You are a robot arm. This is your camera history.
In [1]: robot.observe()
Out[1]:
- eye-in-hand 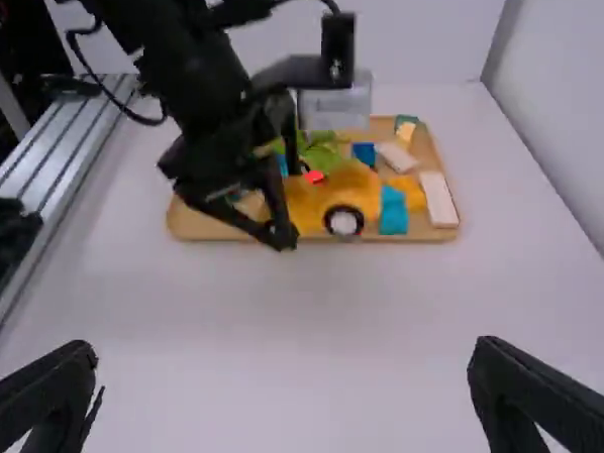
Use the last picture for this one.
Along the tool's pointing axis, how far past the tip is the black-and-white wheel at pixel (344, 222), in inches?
14.4 inches

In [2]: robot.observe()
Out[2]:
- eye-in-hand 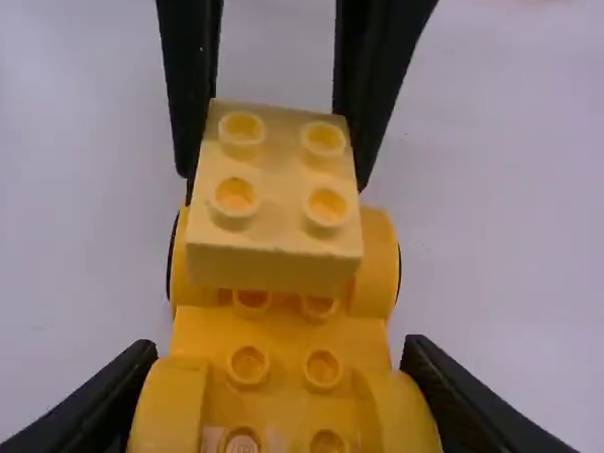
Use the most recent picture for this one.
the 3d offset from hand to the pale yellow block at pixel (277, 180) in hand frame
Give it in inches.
left 0.1 inches, then up 1.8 inches, then forward 0.1 inches

